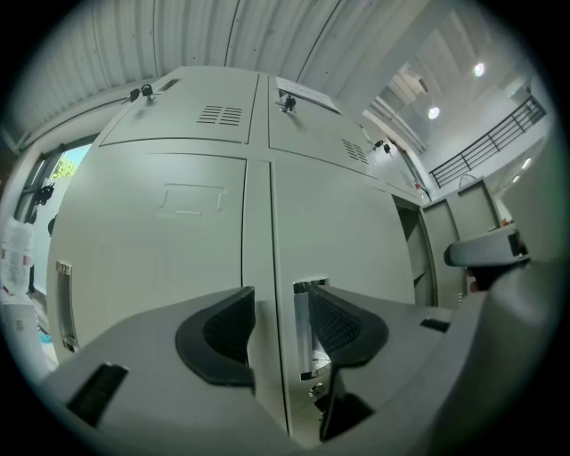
camera to the spot at (240,133) distance pls
(in m) Tell me briefly.
=> The range from the camera to the spot at (240,133) is 0.17m.
camera to the spot at (265,314) distance pls
(in m) Tell me briefly.
=> The range from the camera to the spot at (265,314) is 0.11m.
camera to the spot at (354,191) distance pls
(in m) Tell me briefly.
=> The range from the camera to the spot at (354,191) is 0.21m.
camera to the spot at (394,180) distance pls
(in m) Tell me briefly.
=> The range from the camera to the spot at (394,180) is 0.31m.
camera to the spot at (265,244) distance pls
(in m) Tell me briefly.
=> The range from the camera to the spot at (265,244) is 0.13m.
camera to the spot at (398,240) distance pls
(in m) Tell me briefly.
=> The range from the camera to the spot at (398,240) is 0.22m.
Determine whether the spot at (386,177) is located at a distance greater than 0.5m from the camera.
=> No.
What's the straight distance from the spot at (386,177) over to the spot at (354,191) (m)? Tell me briefly.
=> The spot at (354,191) lies at a distance from the spot at (386,177) of about 0.18m.
